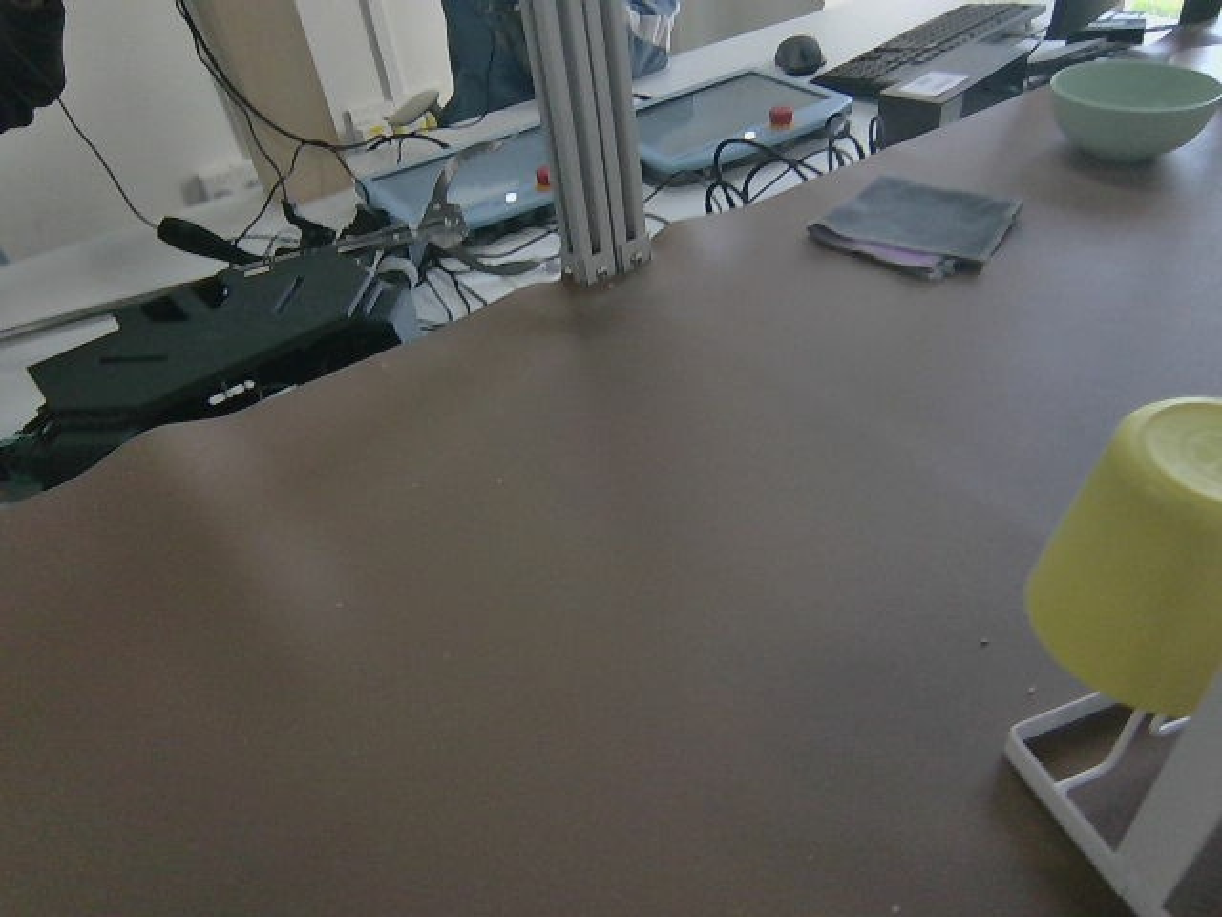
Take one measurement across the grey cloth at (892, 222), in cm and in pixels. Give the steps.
True size ≈ 12.7 cm
Edge pixels: (832, 211), (999, 243)
Size in pixels = sqrt((999 - 832)^2 + (243 - 211)^2) = 170 px
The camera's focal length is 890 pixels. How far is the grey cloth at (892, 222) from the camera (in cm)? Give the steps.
Distance = focal length * true size / size in pixels = 890 * 12.7 / 170 = 66.5 cm
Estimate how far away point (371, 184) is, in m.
1.069
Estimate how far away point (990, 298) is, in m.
0.608
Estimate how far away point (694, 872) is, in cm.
33.5
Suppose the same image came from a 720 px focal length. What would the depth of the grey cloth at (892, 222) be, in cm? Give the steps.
Distance = focal length * true size / size in pixels = 720 * 12.7 / 170 = 53.8 cm
